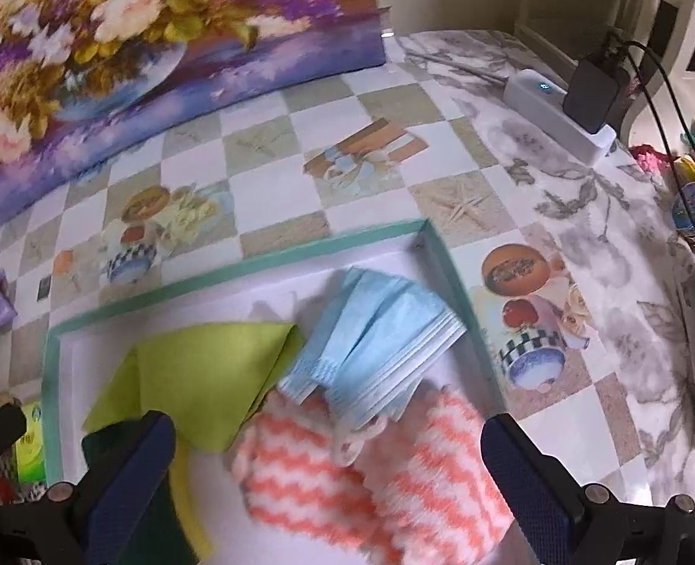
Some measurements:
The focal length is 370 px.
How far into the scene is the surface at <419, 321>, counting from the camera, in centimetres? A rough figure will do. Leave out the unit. 20
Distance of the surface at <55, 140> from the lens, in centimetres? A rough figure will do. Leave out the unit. 29
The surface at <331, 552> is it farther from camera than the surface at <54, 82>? No
